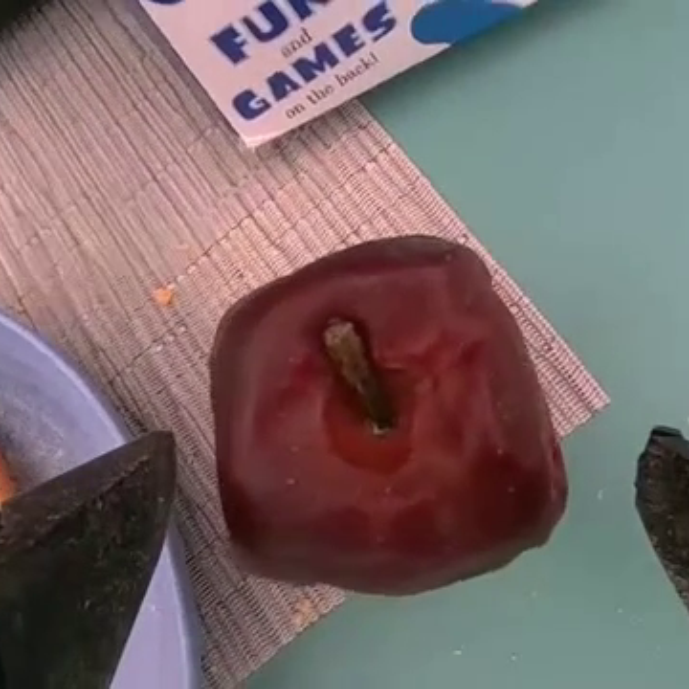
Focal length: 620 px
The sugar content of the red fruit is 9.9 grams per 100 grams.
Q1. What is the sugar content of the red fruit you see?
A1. The sugar content of the red fruit is 9.9 grams per 100 grams.

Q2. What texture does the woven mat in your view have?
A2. It has a ribbed texture of thin parallel strips crossed by stitched lines.

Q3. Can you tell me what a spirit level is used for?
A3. A spirit level is used to check whether a surface is perfectly horizontal or vertical.

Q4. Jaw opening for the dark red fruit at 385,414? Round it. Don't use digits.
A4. five centimetres

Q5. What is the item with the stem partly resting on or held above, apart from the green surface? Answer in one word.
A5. Placemat

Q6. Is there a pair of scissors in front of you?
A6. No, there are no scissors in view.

